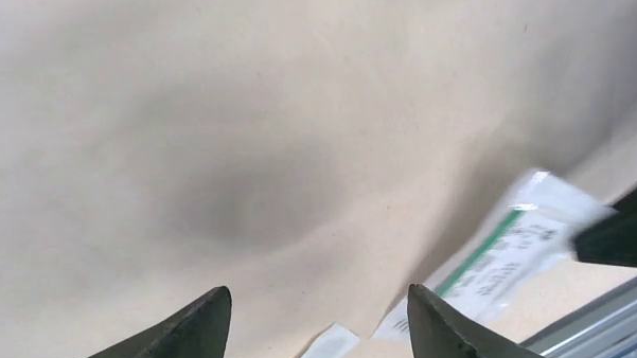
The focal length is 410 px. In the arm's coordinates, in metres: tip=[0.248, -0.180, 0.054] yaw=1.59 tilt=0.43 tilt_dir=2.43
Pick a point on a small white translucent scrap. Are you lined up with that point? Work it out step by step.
Small white translucent scrap: at (337, 340)
Spot straight below the gripper: (295, 233)
Offset right in the image ~ 0.019 m
Offset up in the image ~ -0.070 m
Image right, in the arm's axes = (cos(yaw), sin(yaw)) = (cos(1.59), sin(1.59)) = (-0.019, 1.000)
Image up, in the arm's axes = (-sin(yaw), cos(yaw)) = (-1.000, -0.019)
Move = offset right * image right + offset up * image up = 0.019 * (-0.019, 1.000) + (-0.070) * (-1.000, -0.019) = (0.070, 0.020) m
Goal = tip + move = (0.248, -0.180) + (0.070, 0.020) = (0.318, -0.160) m
Distance to move = sqrt(0.070**2 + 0.020**2) = 0.073 m
Lined up (within 0.02 m)? 0.073 >= 0.02, so no
